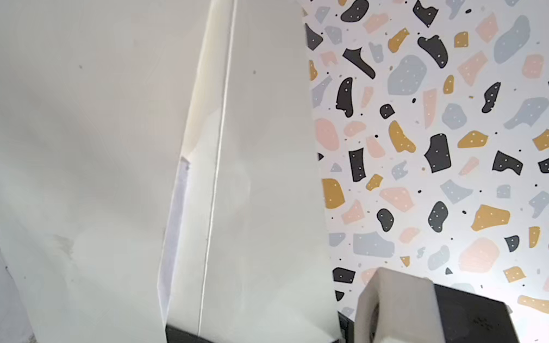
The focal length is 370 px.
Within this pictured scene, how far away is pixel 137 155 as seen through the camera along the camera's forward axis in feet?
0.40

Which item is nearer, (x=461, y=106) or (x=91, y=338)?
(x=91, y=338)

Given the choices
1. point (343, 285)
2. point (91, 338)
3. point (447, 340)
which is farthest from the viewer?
point (343, 285)

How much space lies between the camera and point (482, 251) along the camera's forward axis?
0.66m

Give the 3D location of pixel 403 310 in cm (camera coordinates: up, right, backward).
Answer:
(-4.6, 4.3, -13.5)

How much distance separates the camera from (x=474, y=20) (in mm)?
614

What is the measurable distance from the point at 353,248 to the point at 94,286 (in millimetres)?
573

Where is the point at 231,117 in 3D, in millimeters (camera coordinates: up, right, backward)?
(16, -15, -117)

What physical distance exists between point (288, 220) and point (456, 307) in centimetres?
6.4

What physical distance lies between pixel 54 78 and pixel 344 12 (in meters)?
0.58

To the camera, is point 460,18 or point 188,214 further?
point 460,18

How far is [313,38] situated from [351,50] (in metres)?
0.06

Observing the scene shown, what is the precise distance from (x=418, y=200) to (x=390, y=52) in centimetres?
23.2

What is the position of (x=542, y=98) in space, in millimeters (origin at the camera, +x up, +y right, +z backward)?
(97, 382, -623)

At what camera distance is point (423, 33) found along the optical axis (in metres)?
0.62

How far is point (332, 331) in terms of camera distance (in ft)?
0.56

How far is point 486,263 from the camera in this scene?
0.66 metres

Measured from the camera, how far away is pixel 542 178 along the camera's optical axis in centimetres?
64.0

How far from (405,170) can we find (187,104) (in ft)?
1.94

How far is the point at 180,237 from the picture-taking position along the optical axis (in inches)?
5.67

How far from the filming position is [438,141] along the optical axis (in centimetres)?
64.5

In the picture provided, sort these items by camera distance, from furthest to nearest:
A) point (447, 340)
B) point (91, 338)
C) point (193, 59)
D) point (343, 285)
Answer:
point (343, 285) → point (91, 338) → point (447, 340) → point (193, 59)
